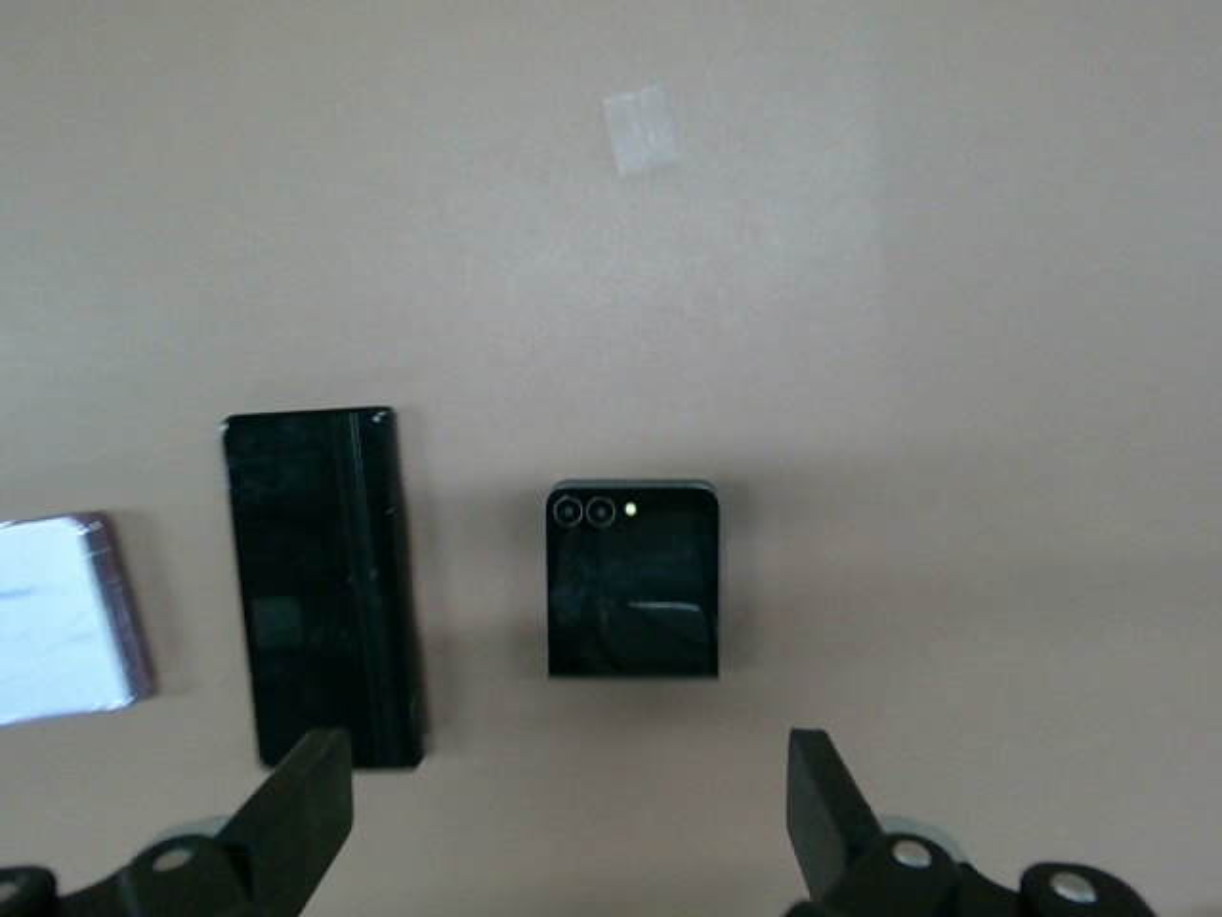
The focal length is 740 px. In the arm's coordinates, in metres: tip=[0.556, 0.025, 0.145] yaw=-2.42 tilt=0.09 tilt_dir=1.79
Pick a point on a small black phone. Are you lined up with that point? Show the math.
Small black phone: pixel (632, 585)
Going straight down, the gripper lands at: (605, 564)
Offset right in the picture ≈ 0.010 m
Offset up in the picture ≈ -0.008 m
Picture right, in the arm's axes = (cos(yaw), sin(yaw)) = (cos(-2.42), sin(-2.42)) = (-0.751, -0.661)
Picture up, in the arm's axes = (-sin(yaw), cos(yaw)) = (0.661, -0.751)
Move = offset right × picture right + offset up × picture up = 0.010 × (-0.751, -0.661) + (-0.008) × (0.661, -0.751) = (-0.013, -0.001) m
New position = tip + move = (0.556, 0.025) + (-0.013, -0.001) = (0.543, 0.024) m
Distance to move = √((-0.013)² + (-0.001)²) = 0.013 m
Lined up (within 0.02 m)? 0.013 < 0.02, so yes
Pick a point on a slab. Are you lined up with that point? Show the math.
Slab: pixel (323, 585)
Going straight down, the gripper lands at: (605, 564)
Offset right in the picture ≈ -0.120 m
Offset up in the picture ≈ -0.009 m
Picture right, in the arm's axes = (cos(yaw), sin(yaw)) = (cos(-2.42), sin(-2.42)) = (-0.751, -0.661)
Picture up, in the arm's axes = (-sin(yaw), cos(yaw)) = (0.661, -0.751)
Move = offset right × picture right + offset up × picture up = -0.120 × (-0.751, -0.661) + (-0.009) × (0.661, -0.751) = (0.084, 0.086) m
New position = tip + move = (0.556, 0.025) + (0.084, 0.086) = (0.640, 0.111) m
Distance to move = √(0.084² + 0.086²) = 0.120 m
Lined up (within 0.02 m)? 0.120 ≥ 0.02, so no
